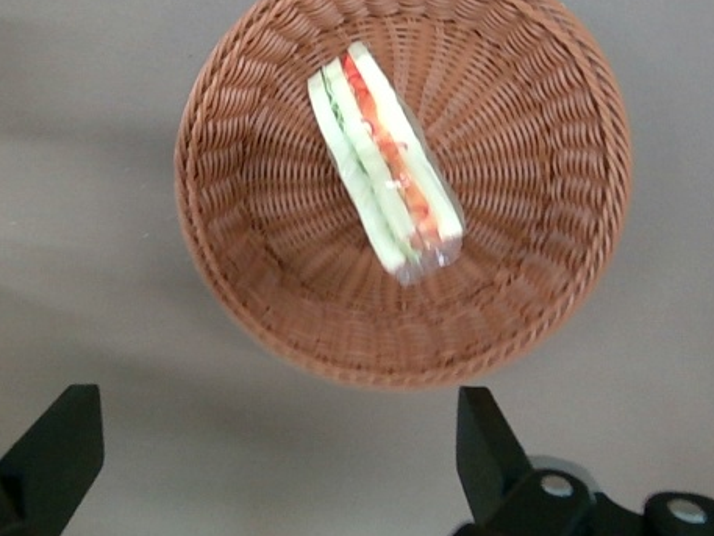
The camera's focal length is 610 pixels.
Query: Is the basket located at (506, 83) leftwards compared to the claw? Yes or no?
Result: no
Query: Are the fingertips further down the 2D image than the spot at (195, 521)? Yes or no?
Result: no
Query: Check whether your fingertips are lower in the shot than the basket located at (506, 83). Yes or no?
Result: yes
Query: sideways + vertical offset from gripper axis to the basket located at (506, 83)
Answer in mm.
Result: right 135 millimeters and up 89 millimeters
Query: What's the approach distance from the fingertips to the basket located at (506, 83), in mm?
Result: 268 millimeters
